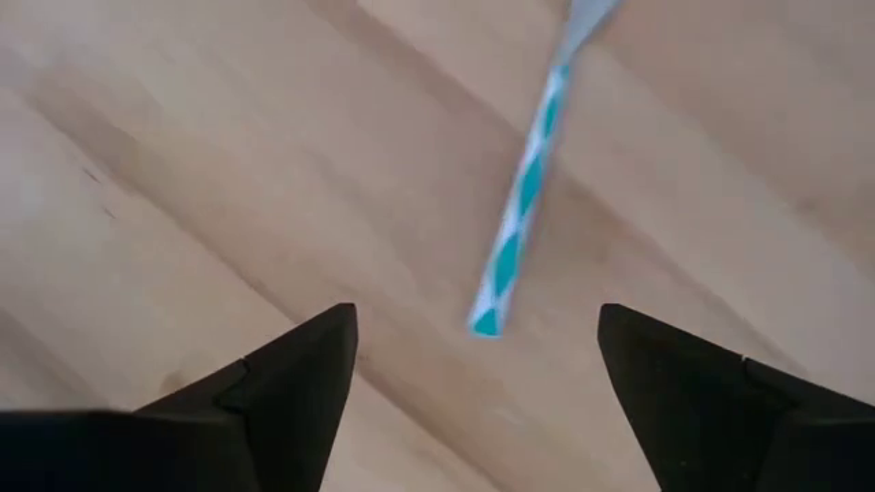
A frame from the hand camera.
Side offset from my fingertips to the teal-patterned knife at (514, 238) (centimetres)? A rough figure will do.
right by 2 cm
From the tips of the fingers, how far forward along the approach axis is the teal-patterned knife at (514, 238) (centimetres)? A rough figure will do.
8 cm
